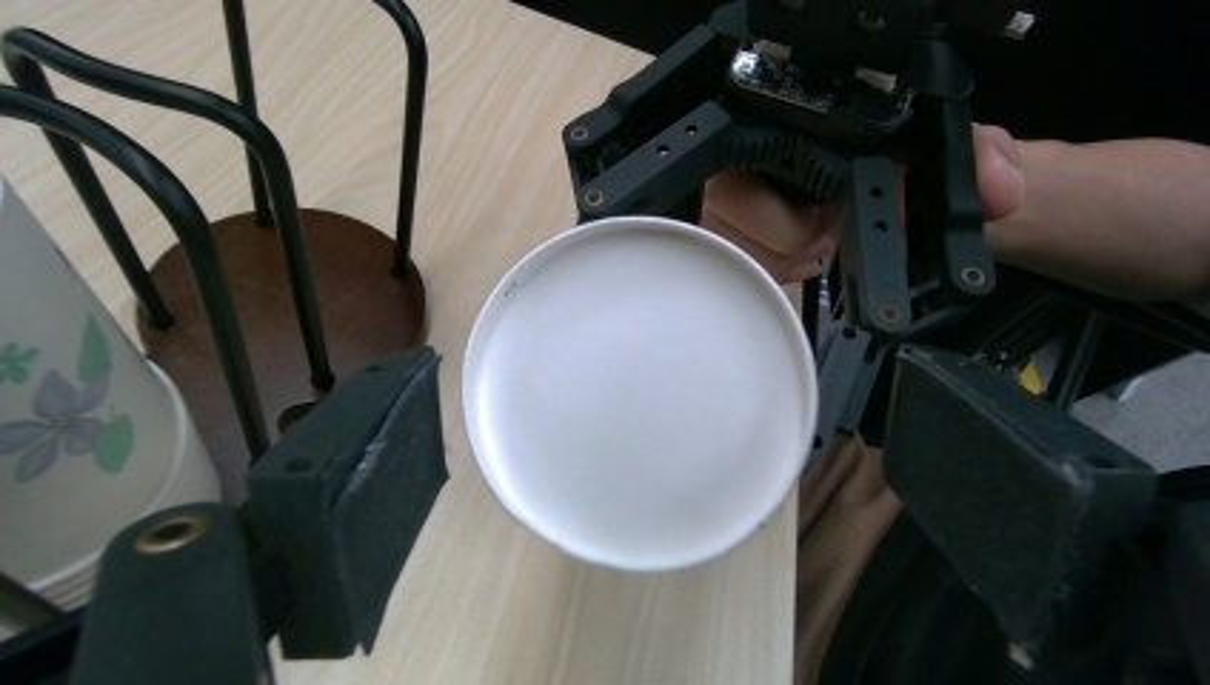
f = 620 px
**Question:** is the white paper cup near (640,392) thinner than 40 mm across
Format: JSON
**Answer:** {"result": false}

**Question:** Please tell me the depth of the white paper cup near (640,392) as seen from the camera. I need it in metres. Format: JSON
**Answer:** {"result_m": 0.092}

